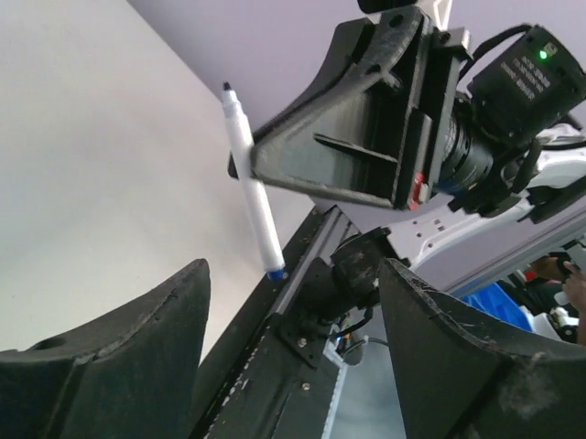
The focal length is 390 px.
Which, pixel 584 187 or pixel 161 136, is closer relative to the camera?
pixel 584 187

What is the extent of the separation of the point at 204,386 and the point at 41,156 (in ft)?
0.931

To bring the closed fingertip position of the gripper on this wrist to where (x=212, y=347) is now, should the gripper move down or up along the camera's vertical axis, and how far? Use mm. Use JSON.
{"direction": "down", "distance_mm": 115}

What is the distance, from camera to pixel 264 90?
784 mm

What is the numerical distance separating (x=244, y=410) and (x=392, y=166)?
30.3cm

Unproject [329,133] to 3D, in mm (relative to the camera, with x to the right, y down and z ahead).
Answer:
(17, -39, 181)

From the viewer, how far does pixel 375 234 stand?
0.494 m

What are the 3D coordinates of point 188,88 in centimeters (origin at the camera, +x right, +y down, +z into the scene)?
(-18.7, -23.5, 70.7)

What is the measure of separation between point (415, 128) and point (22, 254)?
32.7 cm

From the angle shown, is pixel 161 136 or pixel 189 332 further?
pixel 161 136

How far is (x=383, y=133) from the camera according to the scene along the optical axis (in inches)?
7.96

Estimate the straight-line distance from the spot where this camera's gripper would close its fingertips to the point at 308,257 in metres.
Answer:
0.478

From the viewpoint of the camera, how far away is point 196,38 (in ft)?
2.570

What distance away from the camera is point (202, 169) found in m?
0.585

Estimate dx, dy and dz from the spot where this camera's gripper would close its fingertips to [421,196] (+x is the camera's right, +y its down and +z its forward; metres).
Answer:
(0.065, -0.030, 0.050)

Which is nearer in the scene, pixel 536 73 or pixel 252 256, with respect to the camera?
pixel 536 73

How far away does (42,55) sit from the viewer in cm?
49.2

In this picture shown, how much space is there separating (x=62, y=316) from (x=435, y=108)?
32.1 cm

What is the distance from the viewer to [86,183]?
0.423 meters

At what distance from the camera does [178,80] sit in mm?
694

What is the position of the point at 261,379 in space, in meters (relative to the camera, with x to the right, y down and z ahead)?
(-0.034, 0.172, 0.422)

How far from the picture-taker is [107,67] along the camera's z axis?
572 mm

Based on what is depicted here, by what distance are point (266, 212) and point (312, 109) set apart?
0.052m

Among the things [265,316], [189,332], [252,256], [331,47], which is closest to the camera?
[189,332]

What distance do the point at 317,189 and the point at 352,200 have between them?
0.025 metres

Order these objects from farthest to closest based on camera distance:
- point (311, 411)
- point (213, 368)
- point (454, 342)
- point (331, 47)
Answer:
point (311, 411) > point (213, 368) > point (331, 47) > point (454, 342)

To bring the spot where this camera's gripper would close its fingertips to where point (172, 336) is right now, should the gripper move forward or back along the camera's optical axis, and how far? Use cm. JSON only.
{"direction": "back", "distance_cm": 4.6}
